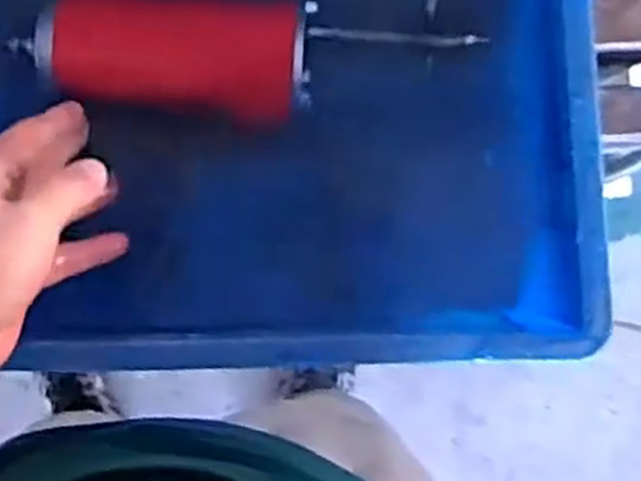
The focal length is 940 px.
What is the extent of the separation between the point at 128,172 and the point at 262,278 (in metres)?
0.113

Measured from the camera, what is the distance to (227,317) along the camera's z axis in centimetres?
61.5

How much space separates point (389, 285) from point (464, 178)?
0.279 feet

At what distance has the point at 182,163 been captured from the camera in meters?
0.590

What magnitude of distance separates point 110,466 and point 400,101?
0.945 ft

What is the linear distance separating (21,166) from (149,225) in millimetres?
125

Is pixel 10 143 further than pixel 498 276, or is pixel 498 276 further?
pixel 498 276

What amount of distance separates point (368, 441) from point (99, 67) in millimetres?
316

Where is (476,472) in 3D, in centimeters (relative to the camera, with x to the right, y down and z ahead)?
(22.3, 33.4, 145.5)

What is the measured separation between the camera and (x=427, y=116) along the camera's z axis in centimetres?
61.6

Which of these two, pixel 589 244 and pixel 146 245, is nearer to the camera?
pixel 589 244

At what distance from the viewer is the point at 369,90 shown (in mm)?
612

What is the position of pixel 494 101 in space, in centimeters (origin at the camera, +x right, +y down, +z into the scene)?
(11.0, -8.9, 60.9)

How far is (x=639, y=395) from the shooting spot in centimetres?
143.3

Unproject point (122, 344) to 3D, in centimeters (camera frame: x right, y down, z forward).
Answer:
(-10.3, 5.4, 49.0)

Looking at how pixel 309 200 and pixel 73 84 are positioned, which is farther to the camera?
pixel 309 200

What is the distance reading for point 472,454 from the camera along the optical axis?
145.1 cm

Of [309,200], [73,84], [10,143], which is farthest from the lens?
[309,200]

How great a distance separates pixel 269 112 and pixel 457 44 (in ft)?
0.417

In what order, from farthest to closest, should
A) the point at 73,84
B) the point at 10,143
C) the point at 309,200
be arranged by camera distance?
the point at 309,200 → the point at 73,84 → the point at 10,143

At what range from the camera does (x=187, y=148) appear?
0.590 metres

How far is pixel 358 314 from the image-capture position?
0.635m

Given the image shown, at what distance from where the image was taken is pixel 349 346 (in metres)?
0.511
